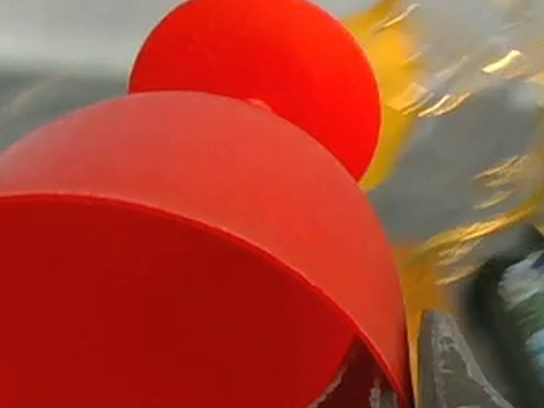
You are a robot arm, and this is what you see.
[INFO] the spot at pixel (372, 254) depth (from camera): 13.0 cm
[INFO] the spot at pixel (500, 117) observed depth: 89.7 cm
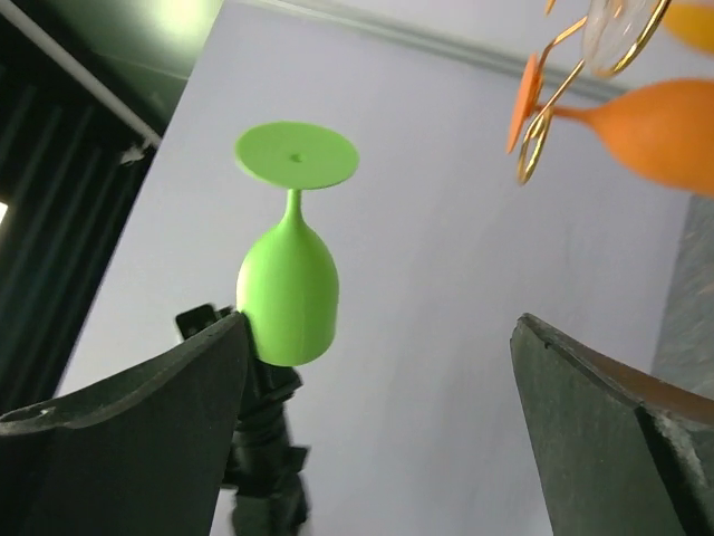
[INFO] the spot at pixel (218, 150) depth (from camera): 91.4 cm
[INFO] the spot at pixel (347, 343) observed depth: 83.7 cm
